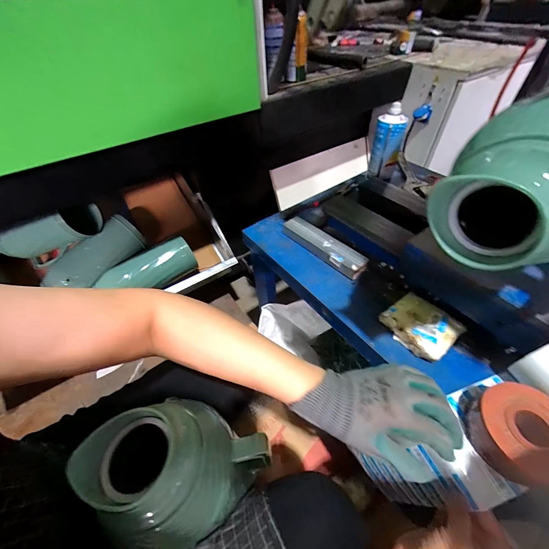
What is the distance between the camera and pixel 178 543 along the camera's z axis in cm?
24.2

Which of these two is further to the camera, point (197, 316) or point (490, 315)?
point (490, 315)

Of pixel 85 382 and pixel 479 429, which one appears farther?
pixel 85 382

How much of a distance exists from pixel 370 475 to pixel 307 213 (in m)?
0.57

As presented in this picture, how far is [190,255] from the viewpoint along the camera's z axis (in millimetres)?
1005

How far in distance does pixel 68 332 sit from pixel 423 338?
1.430 ft

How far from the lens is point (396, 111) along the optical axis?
57.0 centimetres

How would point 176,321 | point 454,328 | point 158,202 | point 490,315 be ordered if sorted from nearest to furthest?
point 176,321 < point 490,315 < point 454,328 < point 158,202

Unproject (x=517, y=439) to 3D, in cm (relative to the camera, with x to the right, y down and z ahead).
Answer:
(26.9, 18.2, 28.7)

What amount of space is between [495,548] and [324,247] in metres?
0.45

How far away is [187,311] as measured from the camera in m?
0.32

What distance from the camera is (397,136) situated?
58.4 centimetres

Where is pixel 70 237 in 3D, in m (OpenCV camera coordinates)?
(-0.678, -0.122, 0.862)

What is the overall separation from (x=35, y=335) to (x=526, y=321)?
510 millimetres

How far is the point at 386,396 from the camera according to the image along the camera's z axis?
272 millimetres

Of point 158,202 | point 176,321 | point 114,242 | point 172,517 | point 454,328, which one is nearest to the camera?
point 172,517

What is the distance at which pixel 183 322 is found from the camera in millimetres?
307

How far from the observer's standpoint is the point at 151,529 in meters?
0.23

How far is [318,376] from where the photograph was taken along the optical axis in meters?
0.31

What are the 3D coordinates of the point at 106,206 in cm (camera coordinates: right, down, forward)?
(-71.9, -29.0, 111.0)

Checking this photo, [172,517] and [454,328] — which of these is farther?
[454,328]

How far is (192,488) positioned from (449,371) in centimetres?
36.8

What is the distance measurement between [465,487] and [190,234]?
1.17 metres
